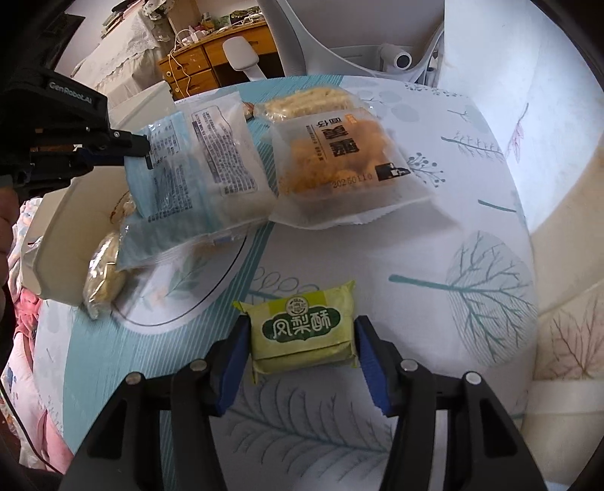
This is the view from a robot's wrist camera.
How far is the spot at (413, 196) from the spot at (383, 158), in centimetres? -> The distance is about 3.0 cm.
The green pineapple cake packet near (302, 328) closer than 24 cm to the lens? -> Yes
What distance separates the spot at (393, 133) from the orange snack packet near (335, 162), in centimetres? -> That's roughly 12.2 cm.
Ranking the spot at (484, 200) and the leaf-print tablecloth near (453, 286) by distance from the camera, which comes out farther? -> The spot at (484, 200) is farther.
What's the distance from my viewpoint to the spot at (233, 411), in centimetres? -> Approximately 12.1 cm.
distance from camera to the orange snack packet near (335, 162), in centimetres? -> I'd say 12.9 cm.
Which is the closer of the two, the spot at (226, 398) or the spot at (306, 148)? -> The spot at (226, 398) is the nearer one.
